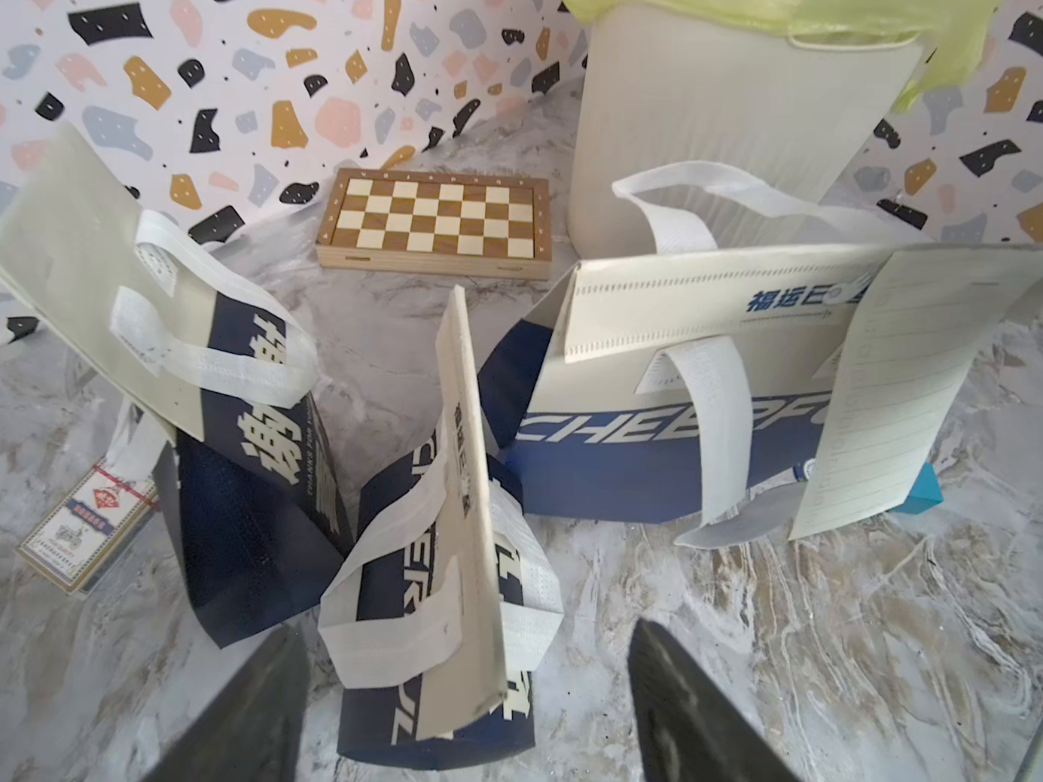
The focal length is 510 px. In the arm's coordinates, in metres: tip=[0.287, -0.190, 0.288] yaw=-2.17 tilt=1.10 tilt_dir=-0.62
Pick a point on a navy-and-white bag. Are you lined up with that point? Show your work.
Navy-and-white bag: pixel (657, 378)
Where the gripper would land if lowered vertically: (464, 682)
Error right in the image ≈ 0.076 m
Error up in the image ≈ 0.099 m
Image right, in the arm's axes = (cos(yaw), sin(yaw)) = (cos(-2.17), sin(-2.17)) = (-0.564, -0.826)
Image up, in the arm's axes = (-sin(yaw), cos(yaw)) = (0.826, -0.564)
Move = error right * image right + error up * image up = 0.076 * (-0.564, -0.826) + 0.099 * (0.826, -0.564) = (0.039, -0.119) m
New position = tip + move = (0.287, -0.190) + (0.039, -0.119) = (0.326, -0.309) m
Length of the move = sqrt(0.039^2 + (-0.119)^2) = 0.125 m
Lined up (within 0.02 m)? 0.125 >= 0.02, so no
